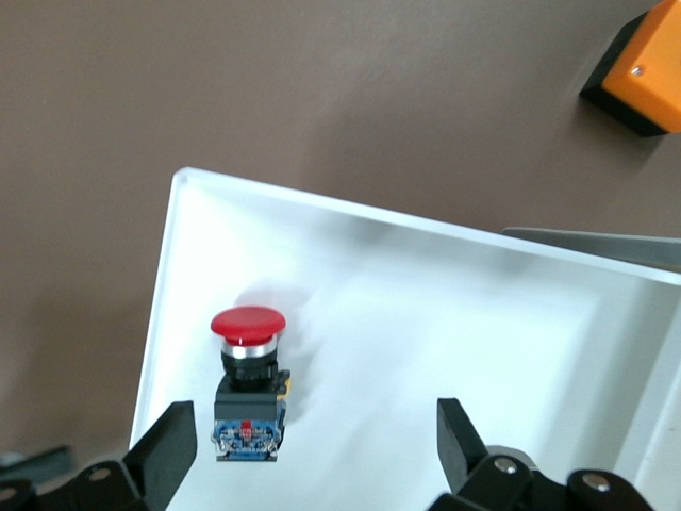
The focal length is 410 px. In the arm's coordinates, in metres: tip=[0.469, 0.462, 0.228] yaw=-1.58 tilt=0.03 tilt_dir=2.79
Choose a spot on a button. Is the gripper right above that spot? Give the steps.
Button: at (248, 373)
Where the gripper would land: (325, 334)
Offset right in the picture ≈ -0.039 m
Offset up in the picture ≈ -0.007 m
Picture right, in the arm's axes = (cos(yaw), sin(yaw)) = (cos(-1.58), sin(-1.58)) = (-0.009, -1.000)
Picture up, in the arm's axes = (-sin(yaw), cos(yaw)) = (1.000, -0.009)
Move = offset right × picture right + offset up × picture up = -0.039 × (-0.009, -1.000) + (-0.007) × (1.000, -0.009) = (-0.007, 0.039) m
New position = tip + move = (0.469, 0.462) + (-0.007, 0.039) = (0.462, 0.501) m
Length of the move = √((-0.007)² + 0.039²) = 0.040 m
Lined up (within 0.02 m)? 0.040 ≥ 0.02, so no
